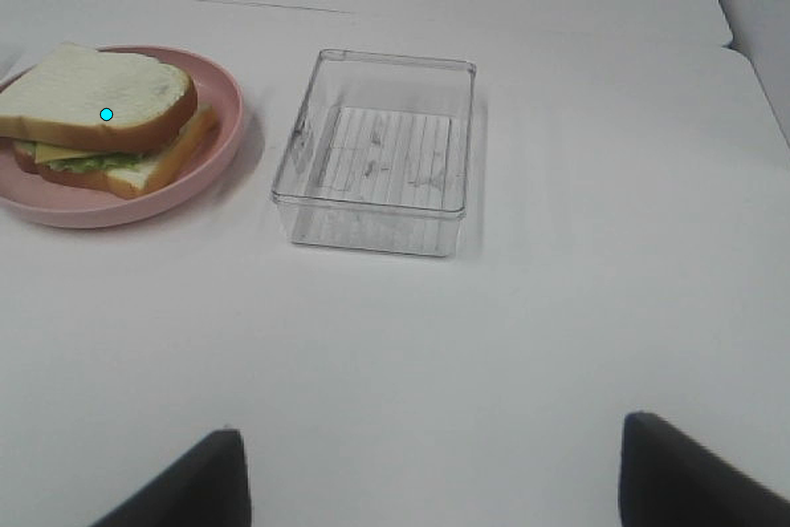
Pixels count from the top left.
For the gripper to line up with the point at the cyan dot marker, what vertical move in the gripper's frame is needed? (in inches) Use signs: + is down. -0.9
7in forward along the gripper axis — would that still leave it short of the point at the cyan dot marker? Yep.
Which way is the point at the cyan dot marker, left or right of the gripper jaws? left
